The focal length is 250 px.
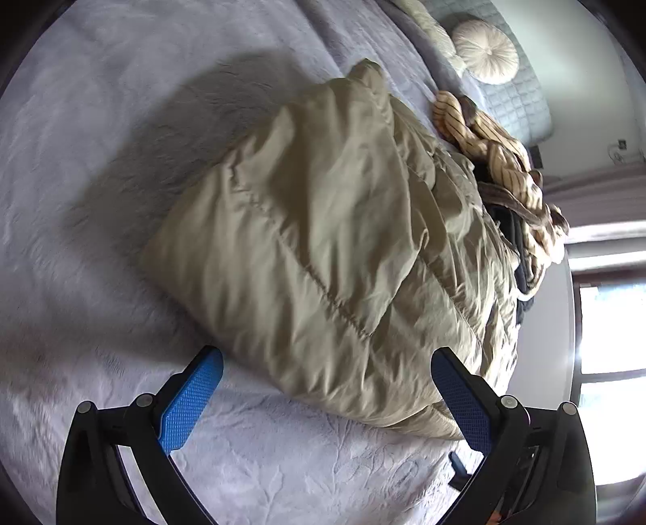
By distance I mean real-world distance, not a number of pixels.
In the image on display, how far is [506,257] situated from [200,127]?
31.5 centimetres

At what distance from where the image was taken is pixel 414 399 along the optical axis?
0.140 m

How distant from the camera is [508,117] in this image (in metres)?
0.984

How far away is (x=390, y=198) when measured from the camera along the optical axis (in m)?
0.136

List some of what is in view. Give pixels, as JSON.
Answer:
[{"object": "grey quilted headboard", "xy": [521, 104]}, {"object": "lavender embossed blanket", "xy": [81, 170]}]

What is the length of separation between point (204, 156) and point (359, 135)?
0.305 ft

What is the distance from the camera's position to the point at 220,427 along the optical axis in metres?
0.125

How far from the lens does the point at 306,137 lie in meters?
0.110

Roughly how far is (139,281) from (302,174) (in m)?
0.101

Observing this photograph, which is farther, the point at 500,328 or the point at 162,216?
the point at 500,328

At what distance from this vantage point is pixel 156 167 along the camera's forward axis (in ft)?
0.344

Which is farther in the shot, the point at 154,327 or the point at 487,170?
the point at 487,170

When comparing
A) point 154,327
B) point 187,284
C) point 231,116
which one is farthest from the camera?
point 231,116

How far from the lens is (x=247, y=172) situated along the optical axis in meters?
0.098

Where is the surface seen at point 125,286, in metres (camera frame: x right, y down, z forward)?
(-0.103, 0.006, 0.097)

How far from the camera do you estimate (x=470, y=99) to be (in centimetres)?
45.5

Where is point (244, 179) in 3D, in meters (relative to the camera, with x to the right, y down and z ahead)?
(-0.035, -0.041, 0.097)

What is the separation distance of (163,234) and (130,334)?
6.4 centimetres
